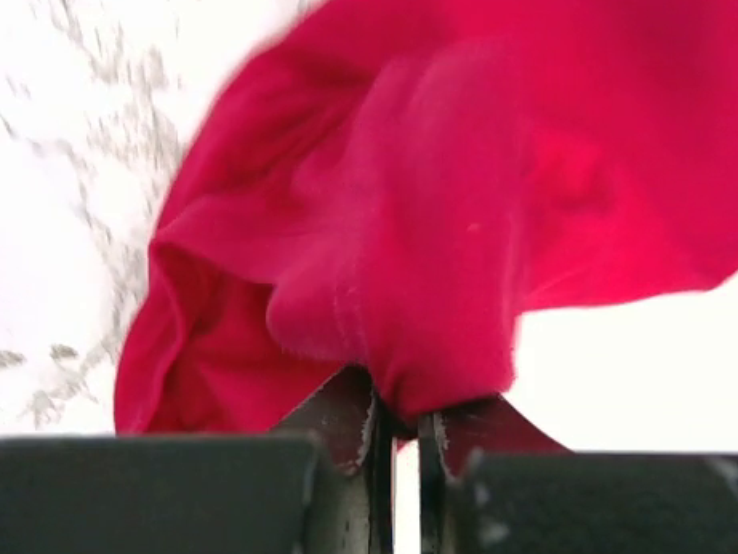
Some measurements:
Which one is more in the foreground, the point at (x=146, y=397) or the point at (x=653, y=215)?
1) the point at (x=146, y=397) 2) the point at (x=653, y=215)
1
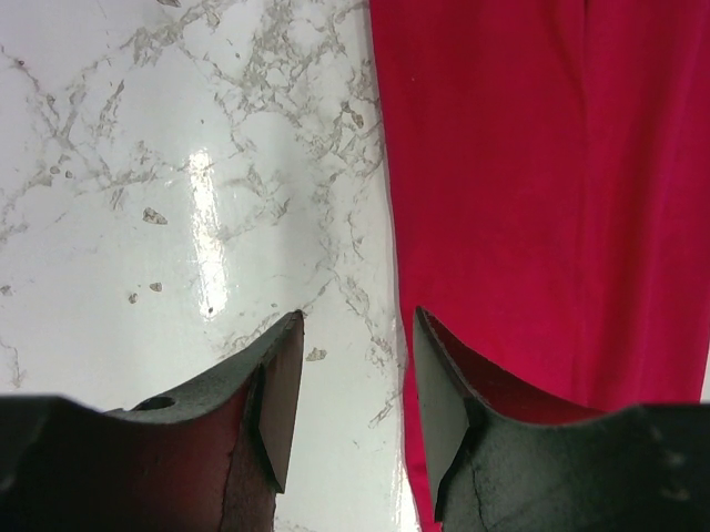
Which one is more in the foreground, the point at (x=92, y=154) or the point at (x=559, y=283)?
1) the point at (x=92, y=154) 2) the point at (x=559, y=283)
1
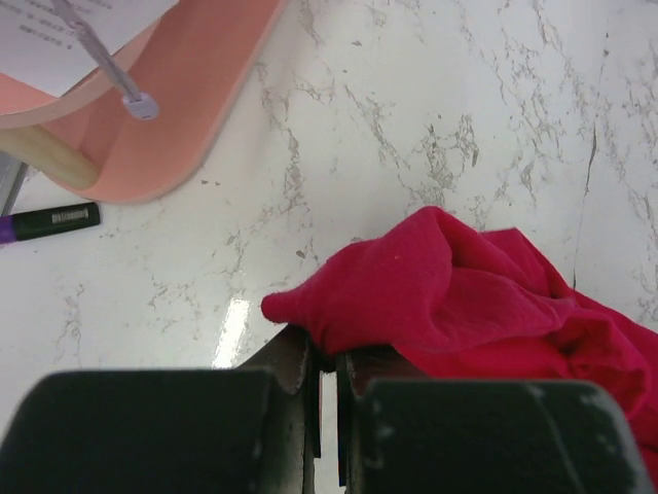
Which one is more in the foreground, the point at (x=626, y=221) or the point at (x=494, y=431)?
1) the point at (x=626, y=221) 2) the point at (x=494, y=431)
2
